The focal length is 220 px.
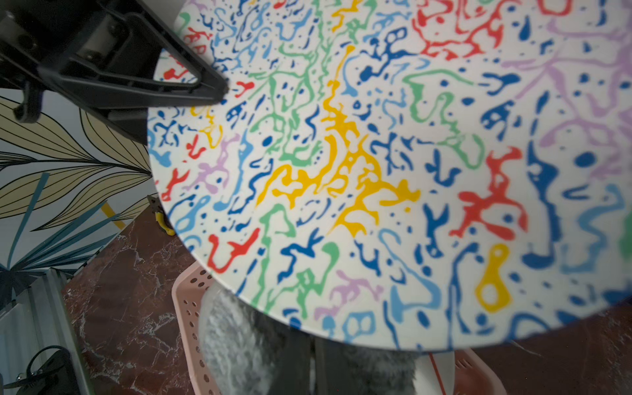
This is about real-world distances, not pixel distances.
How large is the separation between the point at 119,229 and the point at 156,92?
1.969 ft

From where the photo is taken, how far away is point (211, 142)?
0.393ft

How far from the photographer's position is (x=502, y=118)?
0.08 m

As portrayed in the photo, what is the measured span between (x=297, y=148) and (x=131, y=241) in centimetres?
53.2

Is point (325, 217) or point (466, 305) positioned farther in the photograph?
point (325, 217)

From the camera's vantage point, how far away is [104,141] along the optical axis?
47.6 cm

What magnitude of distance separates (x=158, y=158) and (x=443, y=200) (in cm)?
13.8

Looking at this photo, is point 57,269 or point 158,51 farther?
point 57,269

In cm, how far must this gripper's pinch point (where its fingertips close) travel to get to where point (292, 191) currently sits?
5.3

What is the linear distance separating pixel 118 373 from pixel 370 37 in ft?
1.63

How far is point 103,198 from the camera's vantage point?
20.07 inches

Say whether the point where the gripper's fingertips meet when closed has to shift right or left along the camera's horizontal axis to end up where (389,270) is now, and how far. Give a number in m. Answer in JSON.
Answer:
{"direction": "right", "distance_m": 0.026}

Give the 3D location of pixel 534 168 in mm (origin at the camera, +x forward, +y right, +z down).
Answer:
(75, 76, -8)

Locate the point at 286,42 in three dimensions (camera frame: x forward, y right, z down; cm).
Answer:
(12.5, -1.3, -8.0)

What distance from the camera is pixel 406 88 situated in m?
0.10

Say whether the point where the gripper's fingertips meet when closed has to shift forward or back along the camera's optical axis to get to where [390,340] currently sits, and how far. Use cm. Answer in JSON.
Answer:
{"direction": "back", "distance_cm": 2.7}

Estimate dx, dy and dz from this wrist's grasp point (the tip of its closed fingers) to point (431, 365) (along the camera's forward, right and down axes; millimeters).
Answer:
(95, 103, 86)

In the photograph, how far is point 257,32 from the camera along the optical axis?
0.13 m

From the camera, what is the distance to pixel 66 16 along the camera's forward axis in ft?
0.40

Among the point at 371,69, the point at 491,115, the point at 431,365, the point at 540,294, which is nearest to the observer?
the point at 540,294

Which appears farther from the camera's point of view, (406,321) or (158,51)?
(158,51)

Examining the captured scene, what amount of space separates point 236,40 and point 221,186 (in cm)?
8.8

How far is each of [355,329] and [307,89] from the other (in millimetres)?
101

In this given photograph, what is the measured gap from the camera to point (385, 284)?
7.3cm

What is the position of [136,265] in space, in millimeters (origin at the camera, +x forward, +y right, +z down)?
(430, -337, 128)

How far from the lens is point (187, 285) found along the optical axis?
29.6 centimetres

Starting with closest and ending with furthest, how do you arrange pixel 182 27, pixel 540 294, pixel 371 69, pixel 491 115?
pixel 540 294 < pixel 491 115 < pixel 371 69 < pixel 182 27
